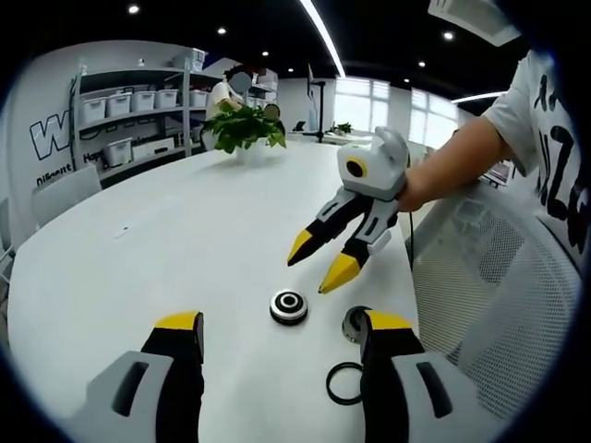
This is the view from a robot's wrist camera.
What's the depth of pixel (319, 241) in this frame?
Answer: Approximately 24.8 cm.
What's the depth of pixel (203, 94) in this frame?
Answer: Approximately 205.4 cm.
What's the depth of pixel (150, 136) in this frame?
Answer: Approximately 200.6 cm.
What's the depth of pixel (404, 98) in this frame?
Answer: Approximately 397.9 cm.
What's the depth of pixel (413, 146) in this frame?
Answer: Approximately 440.3 cm.
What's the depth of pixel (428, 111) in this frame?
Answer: Approximately 383.5 cm.
